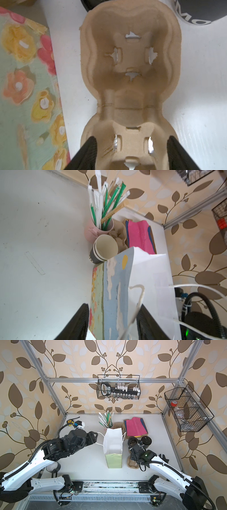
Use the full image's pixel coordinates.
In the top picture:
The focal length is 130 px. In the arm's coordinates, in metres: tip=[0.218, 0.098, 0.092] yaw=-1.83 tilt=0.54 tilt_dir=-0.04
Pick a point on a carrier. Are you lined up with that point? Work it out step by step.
Carrier: pixel (130, 56)
Where the gripper would land: (137, 114)
Offset right in the picture ≈ -0.008 m
Offset up in the picture ≈ 0.073 m
Picture right, in the arm's axes = (cos(yaw), sin(yaw)) = (cos(-1.83), sin(-1.83)) = (-0.256, -0.967)
Picture up, in the arm's axes = (-sin(yaw), cos(yaw)) = (0.967, -0.256)
Move = offset right * picture right + offset up * picture up = -0.008 * (-0.256, -0.967) + 0.073 * (0.967, -0.256) = (0.073, -0.011) m
Goal = tip + move = (0.218, 0.098) + (0.073, -0.011) = (0.291, 0.087) m
Distance to move = sqrt(0.073^2 + (-0.011)^2) = 0.074 m
Lined up (within 0.02 m)? 0.074 >= 0.02, so no
